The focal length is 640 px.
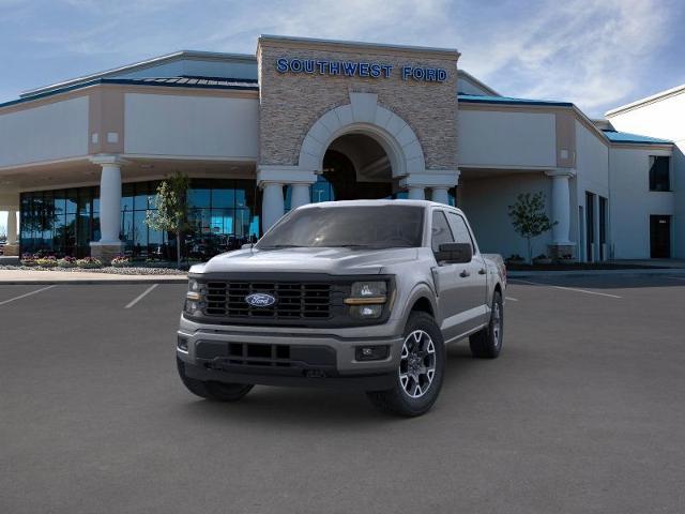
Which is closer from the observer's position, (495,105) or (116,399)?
(116,399)

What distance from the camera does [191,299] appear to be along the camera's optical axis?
18.4ft

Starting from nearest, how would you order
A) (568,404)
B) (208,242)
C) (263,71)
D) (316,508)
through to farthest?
(316,508) < (568,404) < (263,71) < (208,242)

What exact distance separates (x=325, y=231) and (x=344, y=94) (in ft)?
74.8

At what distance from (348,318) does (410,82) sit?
2549 cm

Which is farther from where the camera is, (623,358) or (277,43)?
(277,43)

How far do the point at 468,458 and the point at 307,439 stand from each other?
1196 mm

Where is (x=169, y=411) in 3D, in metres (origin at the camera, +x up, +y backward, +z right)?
(-1.34, -5.57, -1.49)

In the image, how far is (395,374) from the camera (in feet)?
16.7

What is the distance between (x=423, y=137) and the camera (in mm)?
29188

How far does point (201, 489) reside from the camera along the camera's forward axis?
3.82m

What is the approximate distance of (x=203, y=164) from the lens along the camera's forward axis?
3102 cm

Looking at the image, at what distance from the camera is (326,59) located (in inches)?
1101

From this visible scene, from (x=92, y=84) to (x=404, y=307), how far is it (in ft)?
88.8

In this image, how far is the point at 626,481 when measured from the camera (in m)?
3.95

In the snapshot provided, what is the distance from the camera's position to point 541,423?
5215 millimetres

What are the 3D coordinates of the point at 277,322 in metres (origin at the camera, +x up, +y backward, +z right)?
(-0.52, -5.09, -0.51)

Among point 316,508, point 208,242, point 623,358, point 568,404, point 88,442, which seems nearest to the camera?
point 316,508

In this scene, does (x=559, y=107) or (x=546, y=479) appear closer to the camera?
(x=546, y=479)

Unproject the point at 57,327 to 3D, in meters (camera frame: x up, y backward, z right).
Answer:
(-1.21, -11.12, -4.92)

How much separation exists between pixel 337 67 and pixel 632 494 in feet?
85.7

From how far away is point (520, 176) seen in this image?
34.2 meters

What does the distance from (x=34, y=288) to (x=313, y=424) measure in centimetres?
1756
